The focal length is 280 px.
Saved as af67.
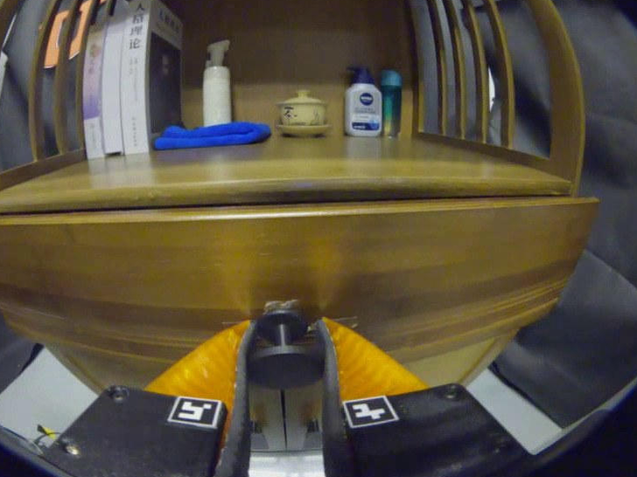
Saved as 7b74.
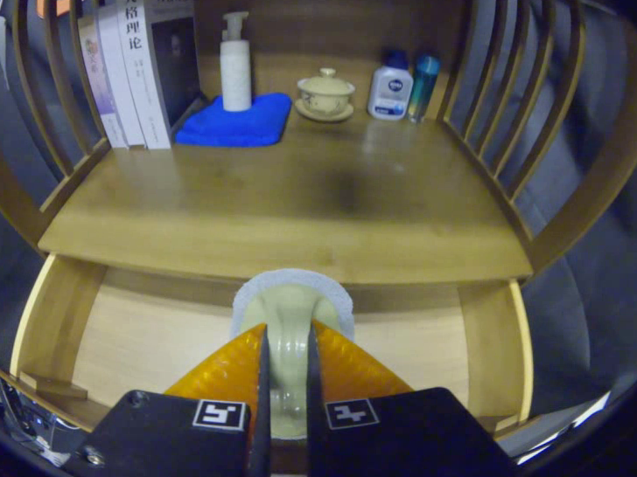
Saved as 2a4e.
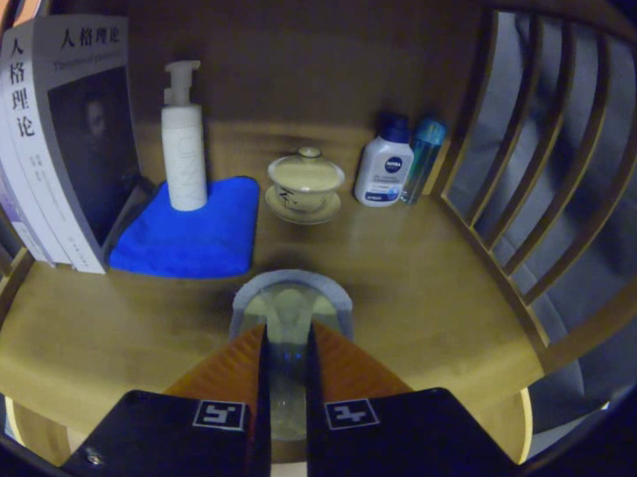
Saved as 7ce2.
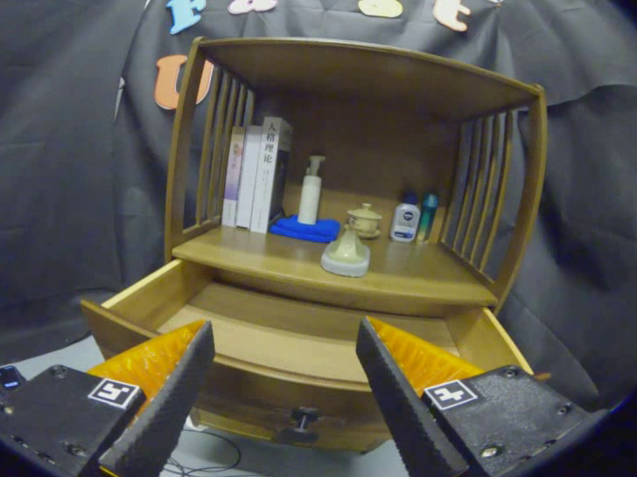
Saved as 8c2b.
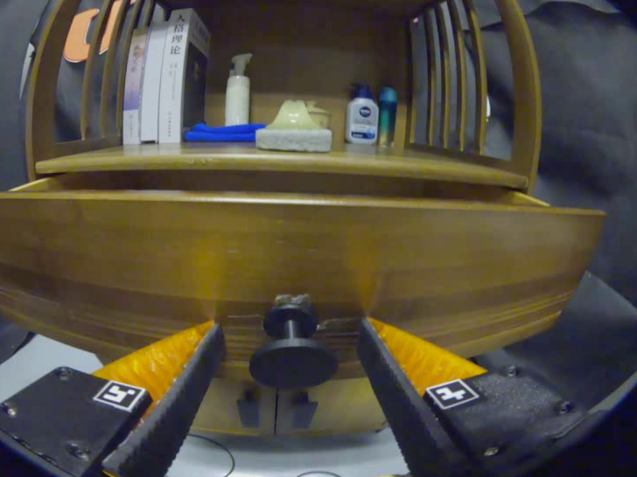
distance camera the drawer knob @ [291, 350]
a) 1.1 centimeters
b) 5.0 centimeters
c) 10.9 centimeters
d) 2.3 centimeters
c
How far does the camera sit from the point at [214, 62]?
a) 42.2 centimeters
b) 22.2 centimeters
a
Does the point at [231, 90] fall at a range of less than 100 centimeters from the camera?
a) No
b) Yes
b
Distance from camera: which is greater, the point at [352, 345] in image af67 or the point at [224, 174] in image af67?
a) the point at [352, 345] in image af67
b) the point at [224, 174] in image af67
b
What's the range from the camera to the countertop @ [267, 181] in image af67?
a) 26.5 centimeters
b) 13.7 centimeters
b
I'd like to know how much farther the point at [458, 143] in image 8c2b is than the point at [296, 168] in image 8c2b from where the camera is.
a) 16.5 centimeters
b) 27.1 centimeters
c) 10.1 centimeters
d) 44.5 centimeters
a
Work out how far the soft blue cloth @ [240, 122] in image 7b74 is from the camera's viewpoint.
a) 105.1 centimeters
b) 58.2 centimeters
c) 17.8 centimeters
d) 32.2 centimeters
d
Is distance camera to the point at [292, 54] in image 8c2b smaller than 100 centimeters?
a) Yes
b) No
a
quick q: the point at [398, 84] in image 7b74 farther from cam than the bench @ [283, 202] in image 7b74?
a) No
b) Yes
b
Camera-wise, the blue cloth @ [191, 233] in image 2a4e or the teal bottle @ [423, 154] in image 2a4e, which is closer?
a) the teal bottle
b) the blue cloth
b
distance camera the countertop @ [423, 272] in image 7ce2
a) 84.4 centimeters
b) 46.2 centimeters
b
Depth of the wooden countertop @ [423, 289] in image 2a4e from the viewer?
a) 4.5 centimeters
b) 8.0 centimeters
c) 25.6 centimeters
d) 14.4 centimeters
c
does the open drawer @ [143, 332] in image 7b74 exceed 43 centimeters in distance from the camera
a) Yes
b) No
b
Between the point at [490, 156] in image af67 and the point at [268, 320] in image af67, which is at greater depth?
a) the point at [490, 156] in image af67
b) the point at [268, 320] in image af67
a
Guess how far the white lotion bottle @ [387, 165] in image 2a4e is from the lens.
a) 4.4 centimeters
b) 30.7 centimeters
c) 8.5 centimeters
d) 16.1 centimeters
b
